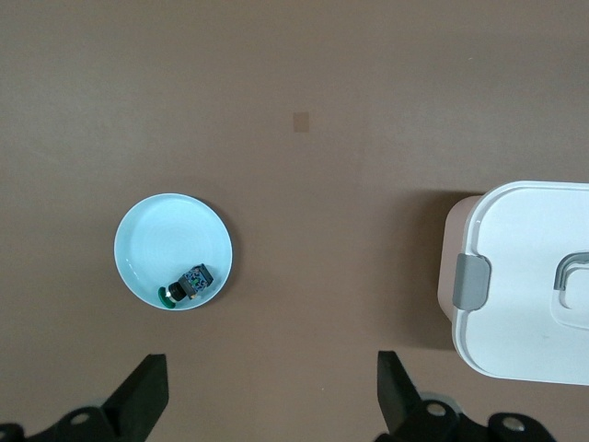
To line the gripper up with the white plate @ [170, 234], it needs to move 19 centimeters left.
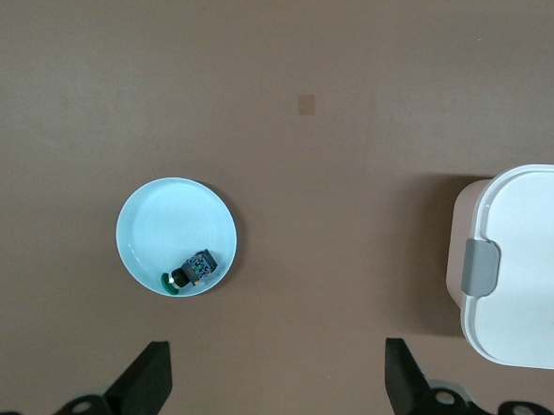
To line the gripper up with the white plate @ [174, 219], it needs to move 19 centimeters left.
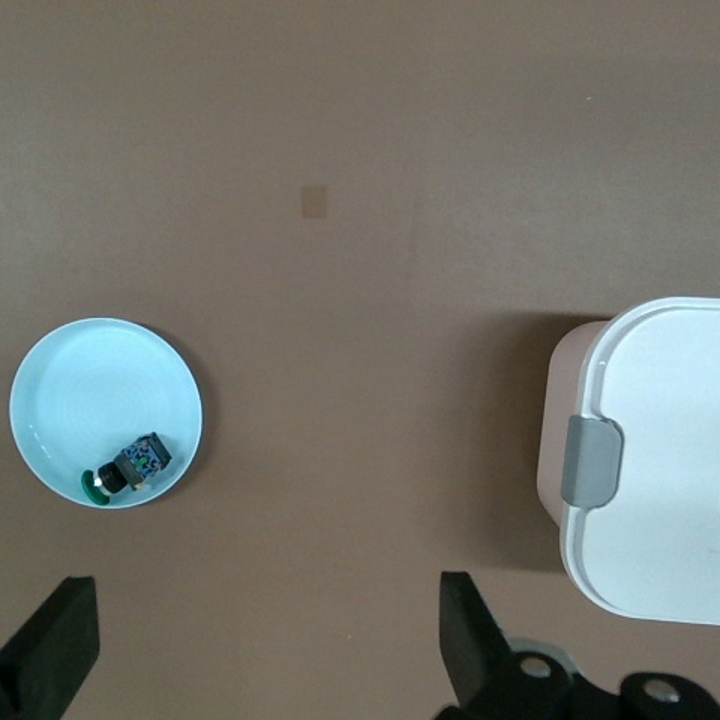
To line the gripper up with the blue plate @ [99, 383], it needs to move 19 centimeters left.
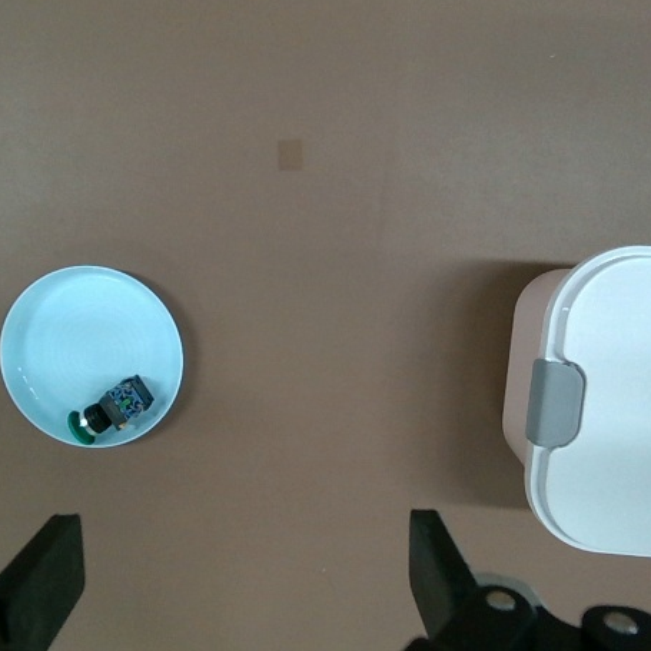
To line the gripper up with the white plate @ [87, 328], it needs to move 19 centimeters left.
